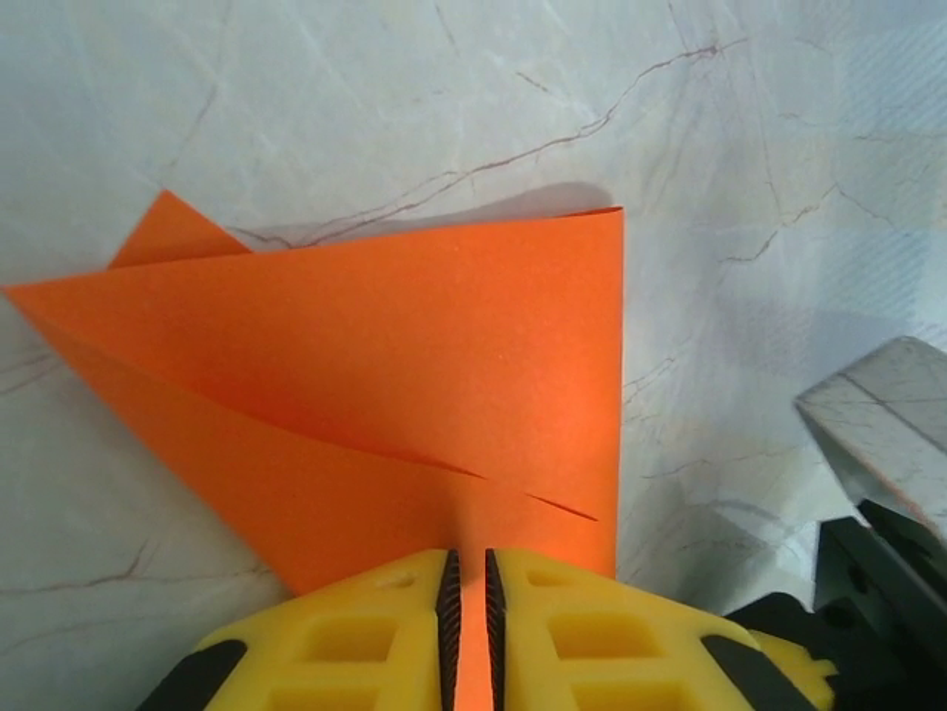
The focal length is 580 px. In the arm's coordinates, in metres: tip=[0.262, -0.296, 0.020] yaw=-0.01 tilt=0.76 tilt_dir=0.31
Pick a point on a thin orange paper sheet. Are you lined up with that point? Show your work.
Thin orange paper sheet: at (376, 400)
Spot straight below the gripper: (466, 575)
Gap right in the picture ~ -0.015 m
Gap up in the picture ~ 0.033 m
Picture right, in the arm's axes = (cos(yaw), sin(yaw)) = (cos(-0.01), sin(-0.01)) = (1.000, -0.010)
Picture up, in the arm's axes = (-sin(yaw), cos(yaw)) = (0.010, 1.000)
Move = gap right * picture right + gap up * picture up = -0.015 * (1.000, -0.010) + 0.033 * (0.010, 1.000) = (-0.015, 0.033) m
New position = tip + move = (0.262, -0.296) + (-0.015, 0.033) = (0.247, -0.263) m
Length of the move = sqrt((-0.015)**2 + 0.033**2) = 0.036 m
Lined up (within 0.02 m)? 0.036 >= 0.02, so no
